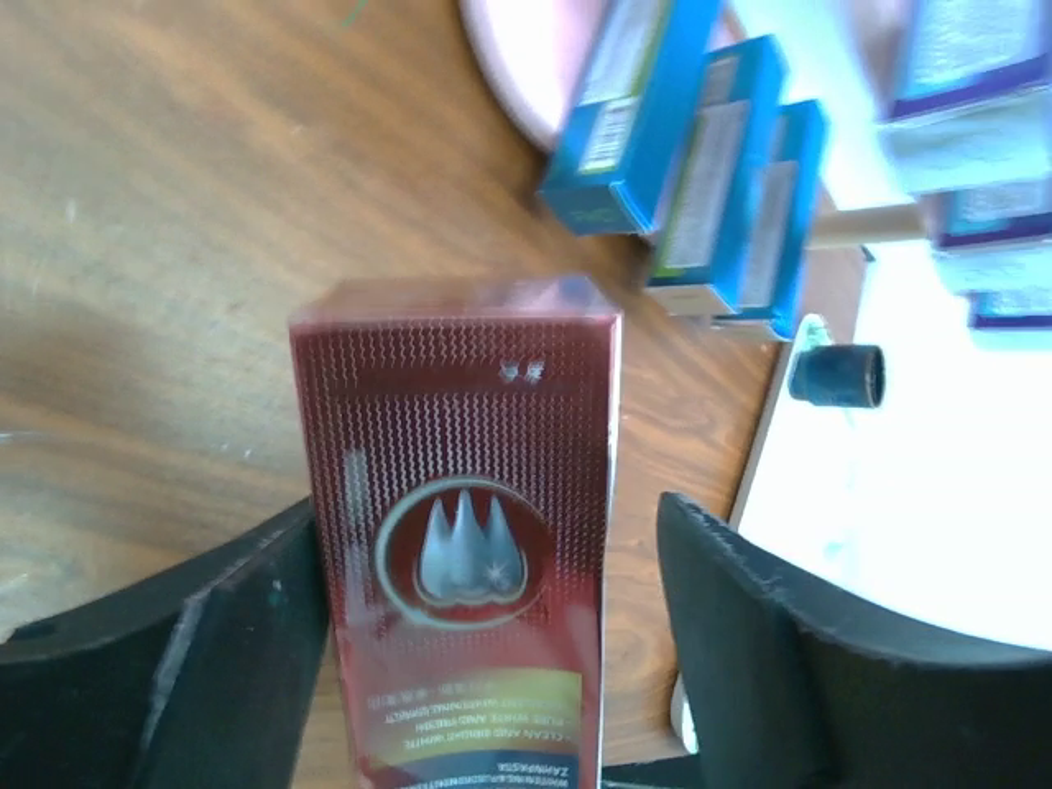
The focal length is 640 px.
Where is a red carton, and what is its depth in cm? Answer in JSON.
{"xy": [457, 401], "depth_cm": 10.0}
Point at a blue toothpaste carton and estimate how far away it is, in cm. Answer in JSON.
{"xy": [630, 119], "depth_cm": 31.7}
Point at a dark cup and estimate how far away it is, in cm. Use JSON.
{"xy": [839, 377], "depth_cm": 62.2}
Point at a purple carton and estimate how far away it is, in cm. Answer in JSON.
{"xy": [965, 124], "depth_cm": 19.9}
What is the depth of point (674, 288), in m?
0.396
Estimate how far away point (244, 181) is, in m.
0.251
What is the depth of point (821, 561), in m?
0.767
